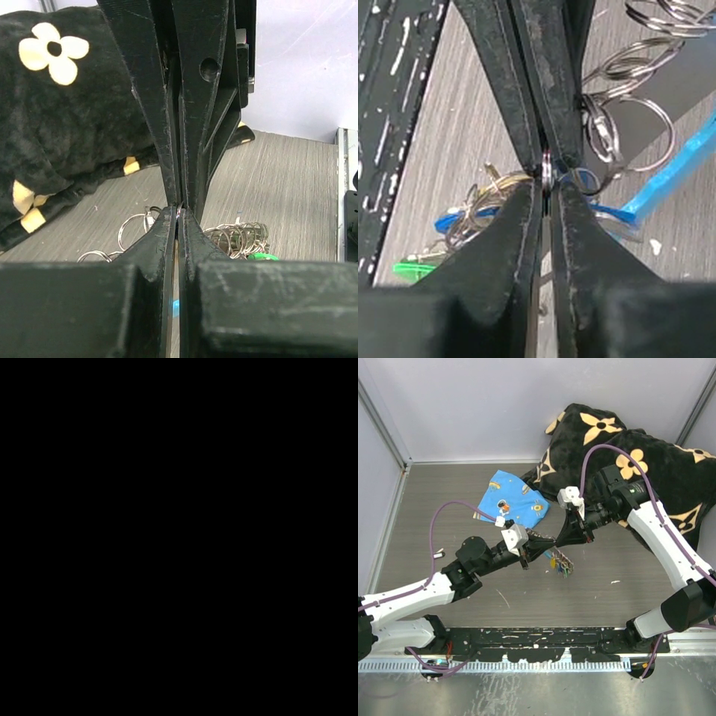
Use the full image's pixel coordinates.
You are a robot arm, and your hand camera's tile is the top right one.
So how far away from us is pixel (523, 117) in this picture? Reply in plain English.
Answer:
Depth: 0.132 meters.
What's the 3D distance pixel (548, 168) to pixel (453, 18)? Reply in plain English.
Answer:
I get 0.350 meters.
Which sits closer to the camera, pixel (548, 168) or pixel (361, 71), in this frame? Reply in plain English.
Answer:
Pixel (548, 168) is closer to the camera.
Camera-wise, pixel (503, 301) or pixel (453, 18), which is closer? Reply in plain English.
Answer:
Pixel (503, 301) is the nearer one.
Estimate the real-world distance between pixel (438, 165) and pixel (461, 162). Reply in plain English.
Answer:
About 0.018 meters.
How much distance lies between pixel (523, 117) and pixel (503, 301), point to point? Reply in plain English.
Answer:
Around 0.064 meters, point to point.
